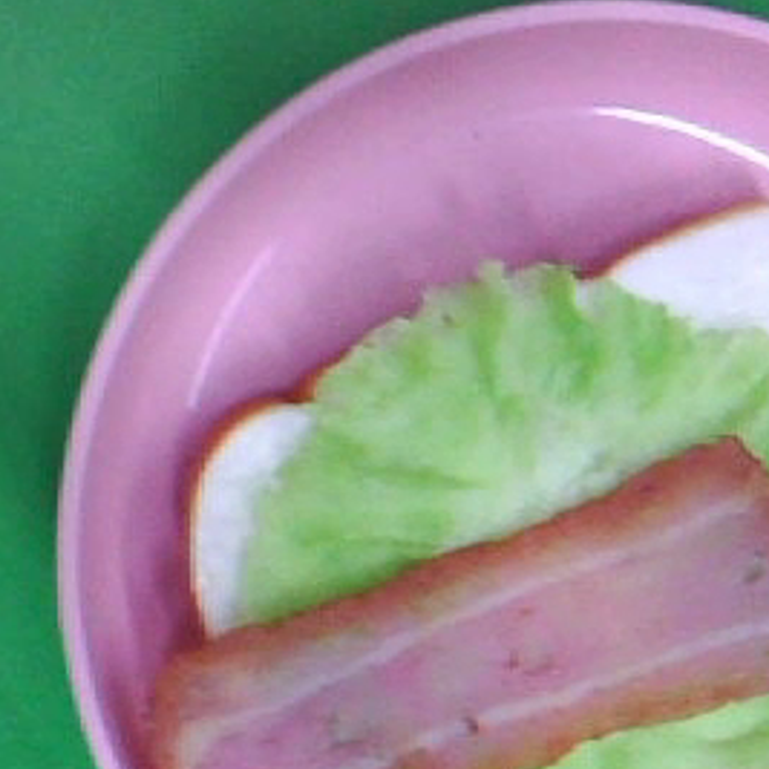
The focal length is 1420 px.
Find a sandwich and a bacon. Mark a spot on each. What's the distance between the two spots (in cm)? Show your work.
Sandwich: pixel (620, 442), depth: about 26.8 cm
Bacon: pixel (364, 715), depth: about 26.1 cm
Offset across the image: about 7.0 cm
Depth offset = 26.8 - 26.1 = 0.7 cm
Straight-line distance = sqrt(offset across the image^2 + depth offset^2) = sqrt(7.0^2 + 0.7^2) = 7.0 cm
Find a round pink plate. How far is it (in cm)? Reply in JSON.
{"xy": [554, 131], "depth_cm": 27.4}
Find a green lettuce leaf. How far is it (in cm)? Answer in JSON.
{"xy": [537, 384], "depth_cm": 26.5}
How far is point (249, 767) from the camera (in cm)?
26.4
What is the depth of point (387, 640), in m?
0.260
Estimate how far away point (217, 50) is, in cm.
28.2
